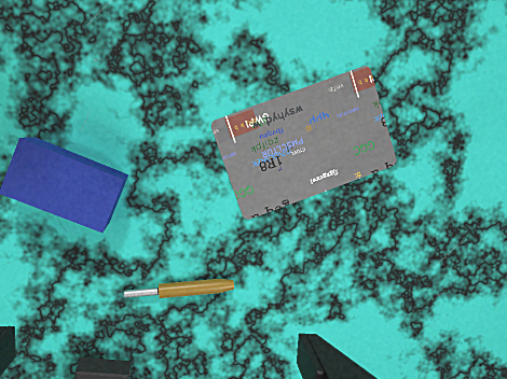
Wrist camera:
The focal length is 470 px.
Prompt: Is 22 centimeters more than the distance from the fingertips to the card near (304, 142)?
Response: Yes

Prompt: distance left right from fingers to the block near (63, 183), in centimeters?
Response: Left 4.9 centimeters

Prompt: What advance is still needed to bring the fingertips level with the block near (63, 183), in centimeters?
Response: Roughly 8.3 centimeters

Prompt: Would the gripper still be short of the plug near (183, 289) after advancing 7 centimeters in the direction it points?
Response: Yes

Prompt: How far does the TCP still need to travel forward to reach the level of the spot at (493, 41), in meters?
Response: Roughly 0.121 meters

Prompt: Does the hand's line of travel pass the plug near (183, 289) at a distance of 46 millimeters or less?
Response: Yes

